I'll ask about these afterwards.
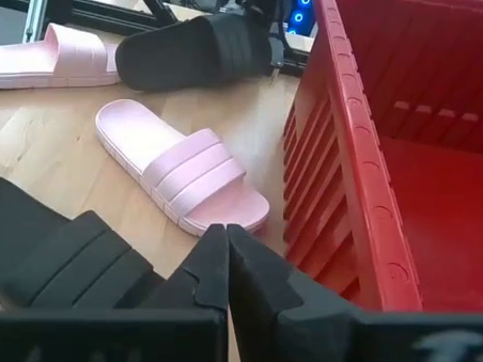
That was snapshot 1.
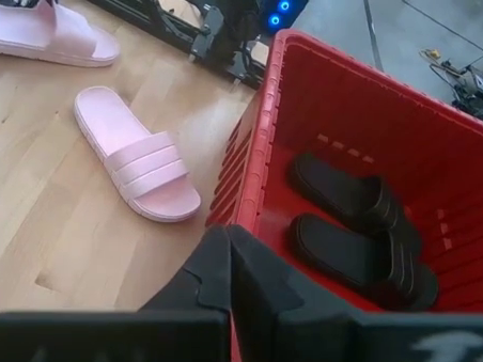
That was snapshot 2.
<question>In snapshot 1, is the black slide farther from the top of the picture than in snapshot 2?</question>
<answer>No.</answer>
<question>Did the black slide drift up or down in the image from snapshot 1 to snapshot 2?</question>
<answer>Down.</answer>
